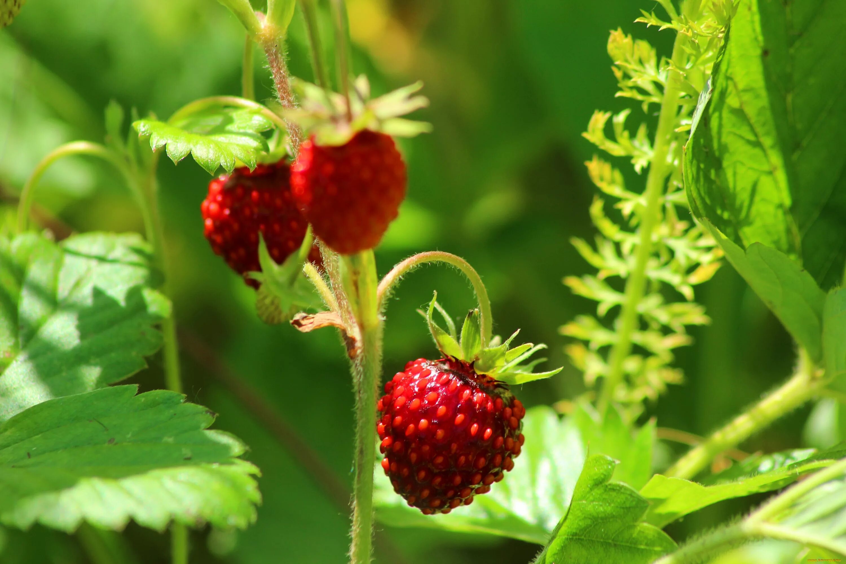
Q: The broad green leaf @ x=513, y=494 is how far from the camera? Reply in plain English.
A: I'd estimate 14.0 cm.
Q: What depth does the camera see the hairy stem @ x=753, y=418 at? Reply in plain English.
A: 13.5 cm or so.
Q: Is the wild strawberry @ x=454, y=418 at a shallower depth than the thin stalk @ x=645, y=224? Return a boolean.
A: true
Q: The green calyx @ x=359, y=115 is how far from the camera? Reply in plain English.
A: Depth: 9.6 cm.
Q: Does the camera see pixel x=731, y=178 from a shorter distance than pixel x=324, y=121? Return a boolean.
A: false
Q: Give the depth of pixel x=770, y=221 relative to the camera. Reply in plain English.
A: Depth: 12.6 cm.
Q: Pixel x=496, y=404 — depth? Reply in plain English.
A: Maybe 11.6 cm.
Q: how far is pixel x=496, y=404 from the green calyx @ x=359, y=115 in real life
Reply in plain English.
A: They're about 3.4 cm apart.
